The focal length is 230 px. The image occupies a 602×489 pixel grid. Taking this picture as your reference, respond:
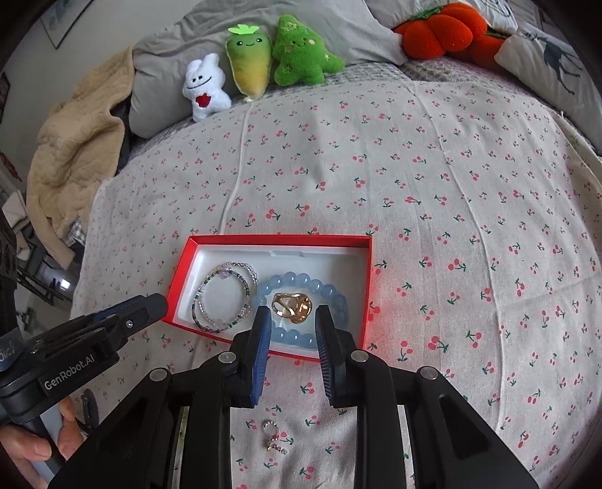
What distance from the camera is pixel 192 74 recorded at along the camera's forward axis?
42.3 cm

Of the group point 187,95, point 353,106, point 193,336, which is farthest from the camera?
point 187,95

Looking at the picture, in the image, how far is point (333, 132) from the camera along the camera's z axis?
29.0 cm

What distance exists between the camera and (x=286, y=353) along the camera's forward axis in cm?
14.3

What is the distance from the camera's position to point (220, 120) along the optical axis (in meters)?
0.39

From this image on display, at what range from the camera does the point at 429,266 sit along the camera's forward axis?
0.615 feet

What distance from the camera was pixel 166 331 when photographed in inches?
9.25

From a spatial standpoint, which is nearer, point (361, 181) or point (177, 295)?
point (177, 295)

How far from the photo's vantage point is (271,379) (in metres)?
0.18

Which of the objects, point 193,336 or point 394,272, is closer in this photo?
point 394,272

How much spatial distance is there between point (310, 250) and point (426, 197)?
0.15m

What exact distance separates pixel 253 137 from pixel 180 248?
209 millimetres

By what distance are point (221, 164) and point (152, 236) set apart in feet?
0.54

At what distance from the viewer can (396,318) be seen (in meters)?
0.18

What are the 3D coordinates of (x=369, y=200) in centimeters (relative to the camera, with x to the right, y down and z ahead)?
(8.2, -5.8, 23.8)

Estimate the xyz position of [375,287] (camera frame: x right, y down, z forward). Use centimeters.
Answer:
(7.3, 3.1, 19.9)

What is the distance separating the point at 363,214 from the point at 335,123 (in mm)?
163

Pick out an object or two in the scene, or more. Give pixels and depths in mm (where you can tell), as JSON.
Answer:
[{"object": "bed", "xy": [451, 169], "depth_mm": 227}, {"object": "blue bead bracelet", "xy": [296, 280]}, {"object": "thin beaded bracelet", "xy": [205, 290]}]
